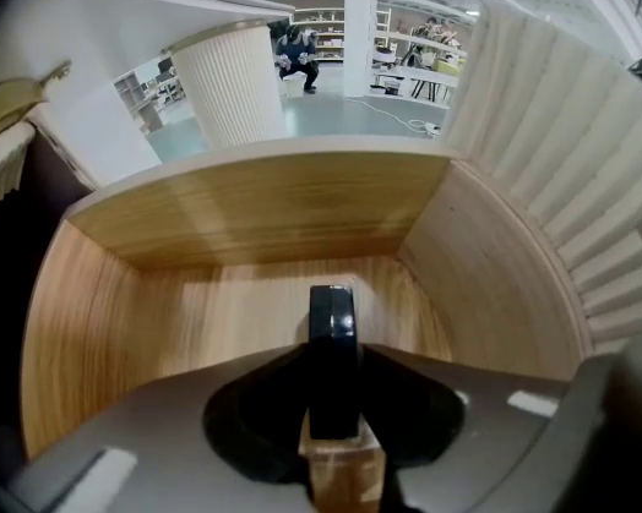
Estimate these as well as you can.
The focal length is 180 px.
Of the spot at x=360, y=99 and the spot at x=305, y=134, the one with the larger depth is the spot at x=360, y=99.
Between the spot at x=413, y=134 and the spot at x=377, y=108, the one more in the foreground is the spot at x=413, y=134.
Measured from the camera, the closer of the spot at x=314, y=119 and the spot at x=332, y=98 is the spot at x=314, y=119.
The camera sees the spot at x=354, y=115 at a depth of 1.36 m.
